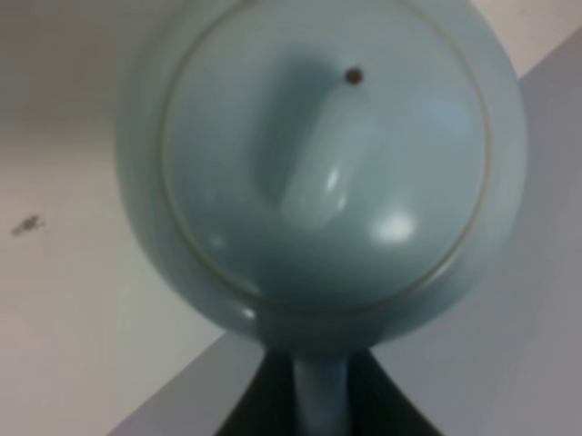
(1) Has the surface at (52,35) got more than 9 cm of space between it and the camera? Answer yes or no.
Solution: yes
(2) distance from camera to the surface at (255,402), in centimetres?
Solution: It's about 9 cm away.
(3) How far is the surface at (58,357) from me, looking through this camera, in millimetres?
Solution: About 311 mm from the camera.
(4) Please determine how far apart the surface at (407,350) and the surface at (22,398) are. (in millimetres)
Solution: Roughly 274 mm.
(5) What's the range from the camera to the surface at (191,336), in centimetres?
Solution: Roughly 38 cm from the viewpoint.
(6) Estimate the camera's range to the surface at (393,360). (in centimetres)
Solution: I'd say 44 cm.
